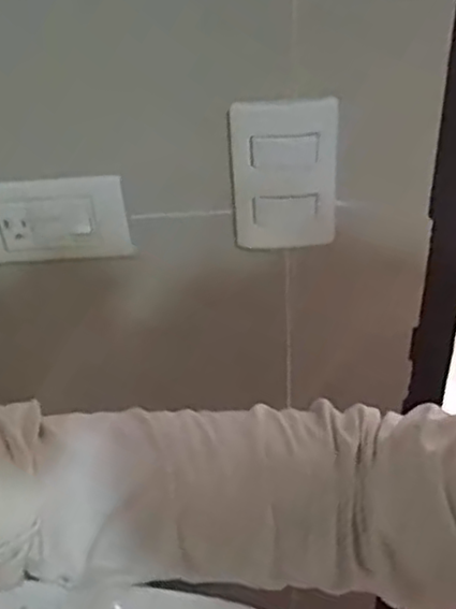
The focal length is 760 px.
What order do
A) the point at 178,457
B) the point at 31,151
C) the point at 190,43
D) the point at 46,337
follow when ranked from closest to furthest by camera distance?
the point at 178,457 < the point at 190,43 < the point at 31,151 < the point at 46,337

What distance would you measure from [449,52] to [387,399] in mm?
292

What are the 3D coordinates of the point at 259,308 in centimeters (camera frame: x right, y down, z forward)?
(2.6, 0.3, 64.0)

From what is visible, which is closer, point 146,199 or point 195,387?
point 146,199

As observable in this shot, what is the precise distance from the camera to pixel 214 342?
0.67 metres

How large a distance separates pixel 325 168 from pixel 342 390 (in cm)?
24.0

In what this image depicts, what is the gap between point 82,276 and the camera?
1.970 feet

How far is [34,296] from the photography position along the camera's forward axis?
0.62m

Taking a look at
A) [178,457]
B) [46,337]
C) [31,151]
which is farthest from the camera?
[46,337]

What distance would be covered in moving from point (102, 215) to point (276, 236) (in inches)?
4.94

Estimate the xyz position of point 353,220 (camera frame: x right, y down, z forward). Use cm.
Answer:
(8.9, -6.0, 54.8)

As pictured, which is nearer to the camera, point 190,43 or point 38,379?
point 190,43

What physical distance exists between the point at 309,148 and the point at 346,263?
124mm

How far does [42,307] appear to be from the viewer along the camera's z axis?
24.78 inches

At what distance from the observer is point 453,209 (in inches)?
22.66

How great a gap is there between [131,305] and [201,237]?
10.9cm

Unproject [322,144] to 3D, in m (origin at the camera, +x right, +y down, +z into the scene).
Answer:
(0.060, -0.102, 0.486)

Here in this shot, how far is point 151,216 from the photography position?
54.1 cm

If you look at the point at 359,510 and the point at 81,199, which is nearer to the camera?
the point at 359,510

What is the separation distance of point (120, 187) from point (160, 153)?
0.129 feet

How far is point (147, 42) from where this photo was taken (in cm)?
46.0

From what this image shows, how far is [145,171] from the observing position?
0.52m

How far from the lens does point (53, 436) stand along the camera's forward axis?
0.32m
